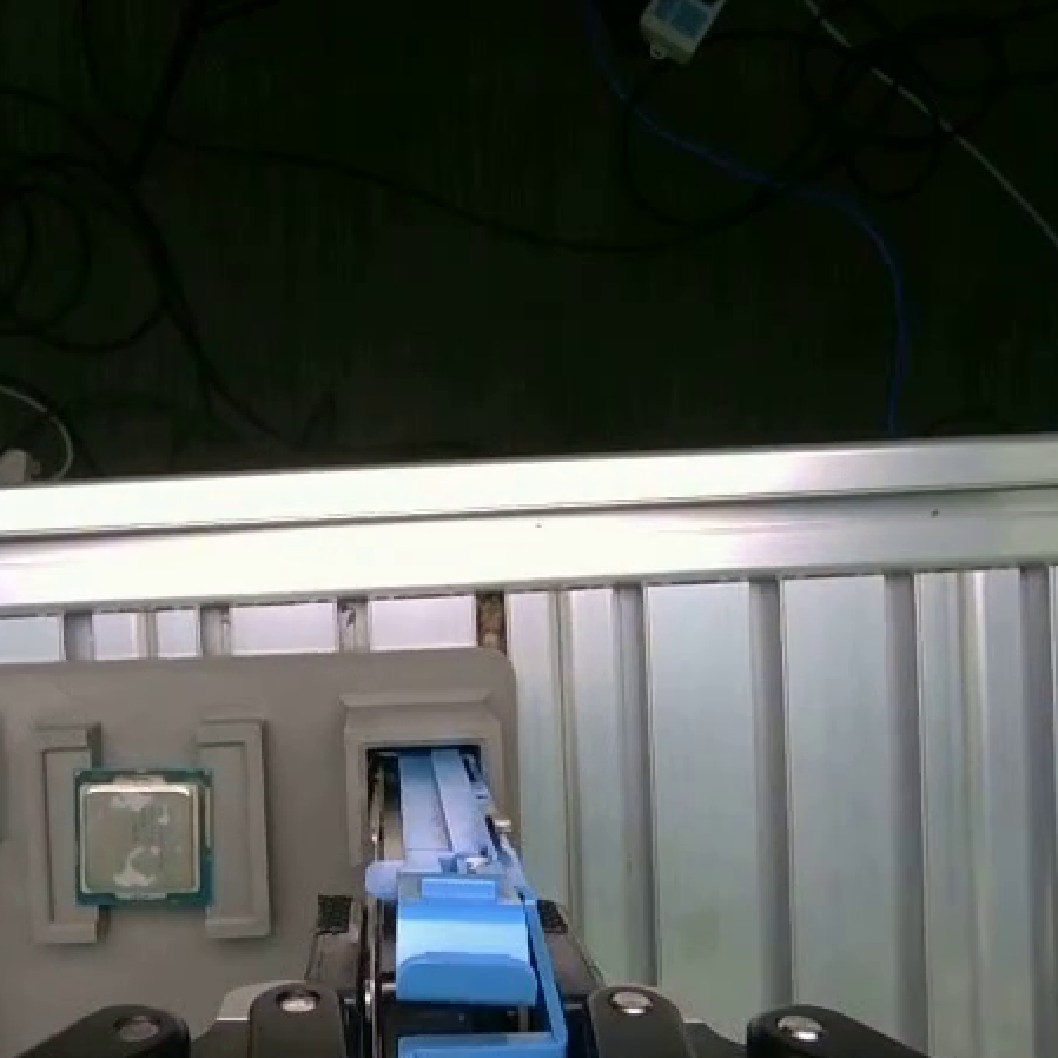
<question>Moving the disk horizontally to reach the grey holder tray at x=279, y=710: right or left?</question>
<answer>left</answer>
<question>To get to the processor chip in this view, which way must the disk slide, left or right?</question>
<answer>left</answer>
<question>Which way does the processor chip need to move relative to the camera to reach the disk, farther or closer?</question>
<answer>closer</answer>
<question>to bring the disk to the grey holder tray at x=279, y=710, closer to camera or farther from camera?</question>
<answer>farther</answer>
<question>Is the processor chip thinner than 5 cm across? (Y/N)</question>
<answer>Y</answer>
